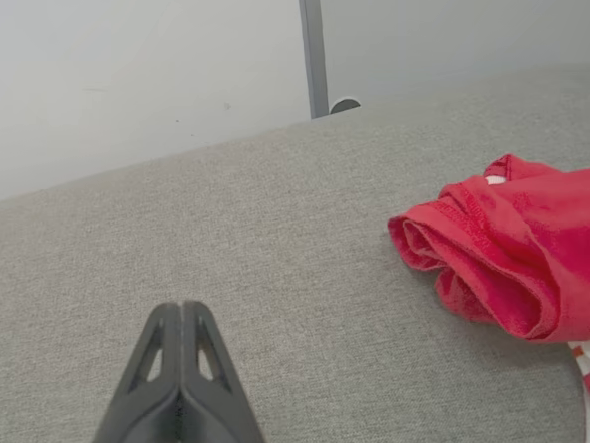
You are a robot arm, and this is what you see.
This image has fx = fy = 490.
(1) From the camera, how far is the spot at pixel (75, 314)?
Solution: about 10.4 inches
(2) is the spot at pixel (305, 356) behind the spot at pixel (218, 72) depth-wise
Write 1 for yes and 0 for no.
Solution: 0
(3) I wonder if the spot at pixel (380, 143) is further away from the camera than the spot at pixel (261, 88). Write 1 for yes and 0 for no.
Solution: 0
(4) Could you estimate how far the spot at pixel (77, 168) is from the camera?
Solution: about 24.0 inches
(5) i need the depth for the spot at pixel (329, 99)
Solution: about 27.0 inches
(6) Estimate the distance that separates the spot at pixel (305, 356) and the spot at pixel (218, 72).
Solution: about 17.0 inches
